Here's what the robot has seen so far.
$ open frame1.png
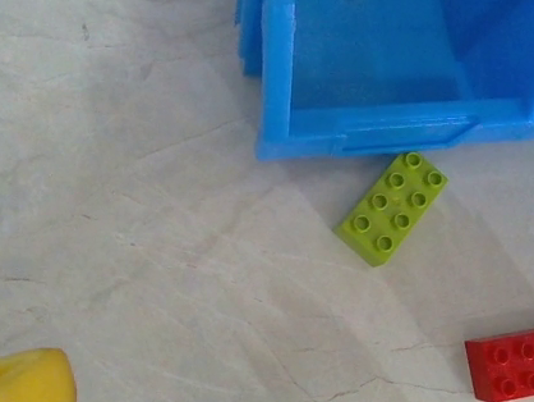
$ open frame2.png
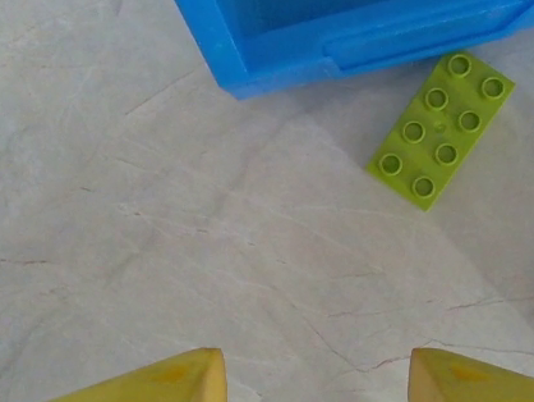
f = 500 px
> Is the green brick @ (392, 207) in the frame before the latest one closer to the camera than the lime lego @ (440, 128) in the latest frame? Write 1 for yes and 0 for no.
0
